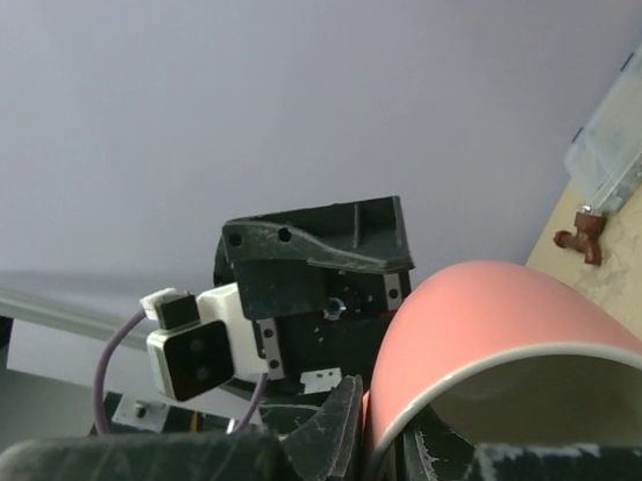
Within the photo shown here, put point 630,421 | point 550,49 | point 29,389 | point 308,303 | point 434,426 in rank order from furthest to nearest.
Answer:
point 29,389 > point 550,49 > point 308,303 > point 630,421 > point 434,426

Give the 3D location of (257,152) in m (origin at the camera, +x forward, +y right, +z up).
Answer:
(0.828, -0.098, 0.139)

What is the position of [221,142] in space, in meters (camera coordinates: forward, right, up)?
(0.826, -0.153, 0.154)

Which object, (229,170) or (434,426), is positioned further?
(229,170)

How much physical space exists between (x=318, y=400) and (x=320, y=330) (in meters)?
0.042

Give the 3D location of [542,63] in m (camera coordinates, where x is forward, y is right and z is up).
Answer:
(0.727, 0.334, 0.268)

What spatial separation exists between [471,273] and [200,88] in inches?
28.86

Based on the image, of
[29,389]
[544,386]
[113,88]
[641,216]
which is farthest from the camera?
[29,389]

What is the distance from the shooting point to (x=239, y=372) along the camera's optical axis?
334mm

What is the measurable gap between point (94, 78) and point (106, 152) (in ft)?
0.373

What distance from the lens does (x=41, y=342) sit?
1.103 metres

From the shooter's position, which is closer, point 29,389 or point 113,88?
point 113,88

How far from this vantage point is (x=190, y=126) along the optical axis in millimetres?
820

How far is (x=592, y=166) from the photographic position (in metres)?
0.655

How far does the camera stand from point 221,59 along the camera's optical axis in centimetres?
77.3

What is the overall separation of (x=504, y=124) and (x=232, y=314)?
0.604m

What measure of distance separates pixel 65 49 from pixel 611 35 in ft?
2.632

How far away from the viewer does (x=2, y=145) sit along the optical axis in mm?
865

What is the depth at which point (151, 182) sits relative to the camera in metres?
0.868

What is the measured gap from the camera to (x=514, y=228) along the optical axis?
84.0 centimetres

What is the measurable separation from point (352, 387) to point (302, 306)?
0.186 m

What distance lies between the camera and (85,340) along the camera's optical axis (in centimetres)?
108.8

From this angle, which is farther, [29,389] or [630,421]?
[29,389]
